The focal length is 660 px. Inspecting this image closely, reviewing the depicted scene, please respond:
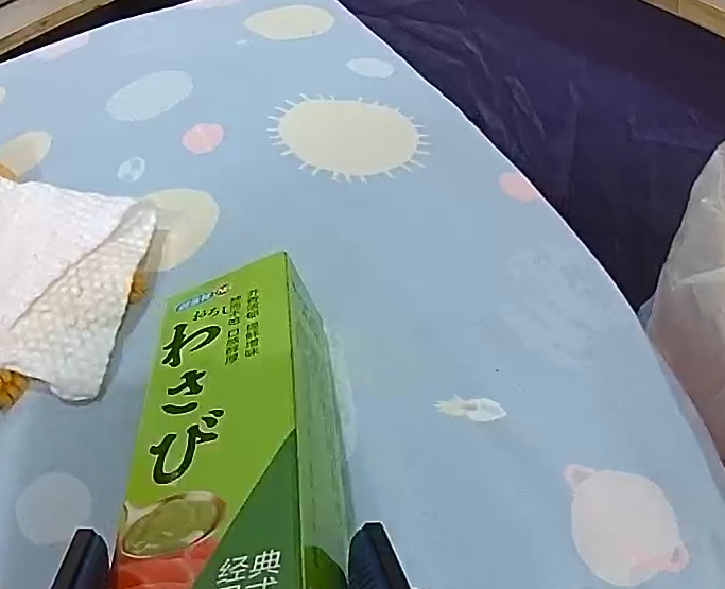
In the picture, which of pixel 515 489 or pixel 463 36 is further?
pixel 463 36

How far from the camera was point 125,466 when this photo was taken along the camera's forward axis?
0.579 ft

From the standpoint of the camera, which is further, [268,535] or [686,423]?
[686,423]

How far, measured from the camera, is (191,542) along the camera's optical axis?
0.10 metres

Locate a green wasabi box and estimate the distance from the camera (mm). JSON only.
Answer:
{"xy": [228, 521], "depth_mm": 106}

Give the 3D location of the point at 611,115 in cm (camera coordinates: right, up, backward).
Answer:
(20.8, 14.9, -50.2)

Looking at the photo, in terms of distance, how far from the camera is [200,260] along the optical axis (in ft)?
0.77

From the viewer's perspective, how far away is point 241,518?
0.11m

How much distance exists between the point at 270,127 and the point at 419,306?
0.12 m

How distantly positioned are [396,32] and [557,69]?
0.631 feet

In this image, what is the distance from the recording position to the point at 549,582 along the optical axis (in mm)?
153

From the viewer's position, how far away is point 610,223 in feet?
1.86

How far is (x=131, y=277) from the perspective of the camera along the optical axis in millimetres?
211

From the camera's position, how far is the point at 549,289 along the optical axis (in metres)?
0.22

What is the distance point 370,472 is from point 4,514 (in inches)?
4.26

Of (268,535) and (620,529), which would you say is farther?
(620,529)

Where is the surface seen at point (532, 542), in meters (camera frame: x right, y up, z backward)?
(0.047, -0.063, -0.161)

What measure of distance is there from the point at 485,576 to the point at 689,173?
0.42 metres
